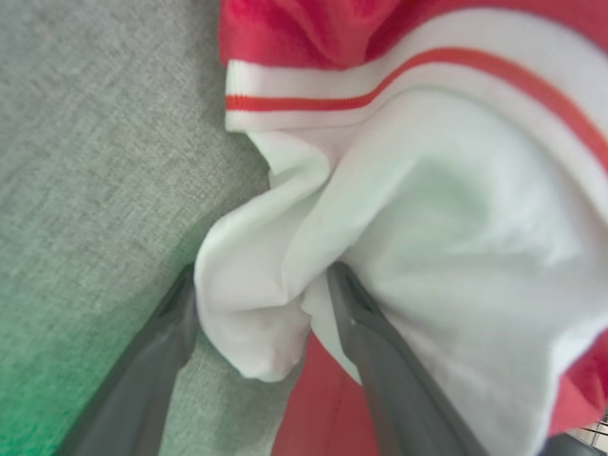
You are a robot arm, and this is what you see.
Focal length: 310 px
The camera sees the surface at (443,146) at a depth of 2.7 in.
The camera's distance to the surface at (498,173) comes out to 2.7 in.
The surface at (462,103) lies at roughly 2.8 in from the camera.
